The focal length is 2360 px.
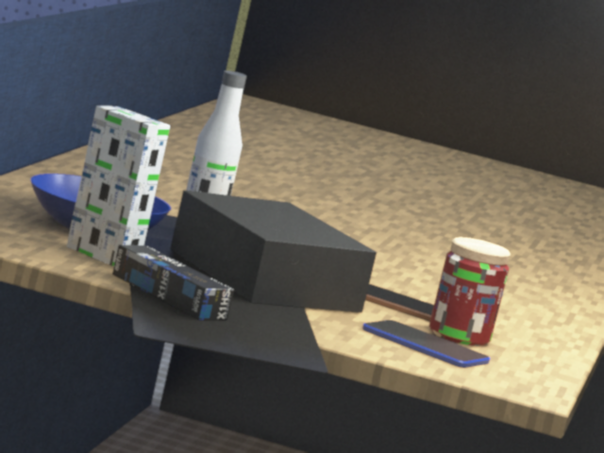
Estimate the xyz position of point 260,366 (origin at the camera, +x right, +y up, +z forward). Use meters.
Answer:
(-0.083, -0.278, 4.672)

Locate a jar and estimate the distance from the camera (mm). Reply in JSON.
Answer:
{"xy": [470, 292], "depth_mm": 2916}

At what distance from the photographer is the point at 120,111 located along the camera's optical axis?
2913mm

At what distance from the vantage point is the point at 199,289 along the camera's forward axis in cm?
274.0

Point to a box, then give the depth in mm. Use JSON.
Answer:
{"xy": [173, 282], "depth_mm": 2776}

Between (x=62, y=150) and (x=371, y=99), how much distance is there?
39.78 inches

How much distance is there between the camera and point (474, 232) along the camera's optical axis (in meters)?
3.708

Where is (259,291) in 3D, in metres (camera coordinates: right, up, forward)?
(-0.053, -0.079, 2.884)

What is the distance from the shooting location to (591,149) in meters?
4.468

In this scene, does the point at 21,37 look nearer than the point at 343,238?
No

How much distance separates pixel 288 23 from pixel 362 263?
1676 millimetres

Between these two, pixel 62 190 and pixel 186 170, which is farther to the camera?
pixel 186 170

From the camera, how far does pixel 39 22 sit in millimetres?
3404

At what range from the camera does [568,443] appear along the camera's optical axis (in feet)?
14.953

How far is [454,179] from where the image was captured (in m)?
4.172

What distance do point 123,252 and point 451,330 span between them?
16.60 inches

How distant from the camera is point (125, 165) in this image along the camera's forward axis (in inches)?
113.81

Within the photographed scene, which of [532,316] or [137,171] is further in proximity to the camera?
[532,316]

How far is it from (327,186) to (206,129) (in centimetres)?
70.5
